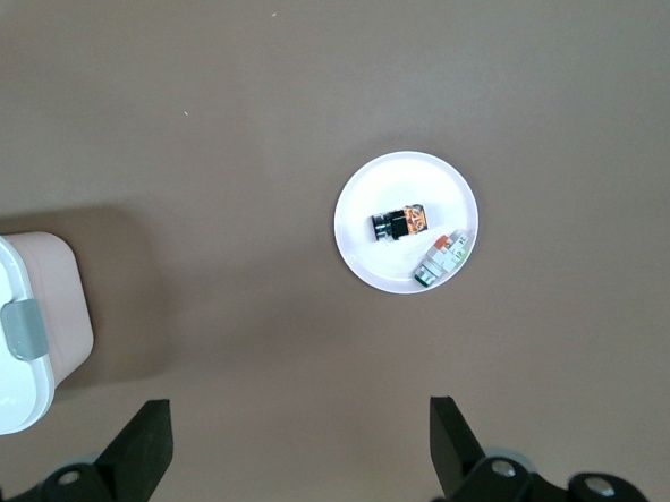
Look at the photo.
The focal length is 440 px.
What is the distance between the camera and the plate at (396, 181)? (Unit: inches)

approximately 22.5 in

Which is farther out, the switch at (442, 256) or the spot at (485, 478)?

the switch at (442, 256)

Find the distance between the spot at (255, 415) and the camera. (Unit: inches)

approximately 25.2 in

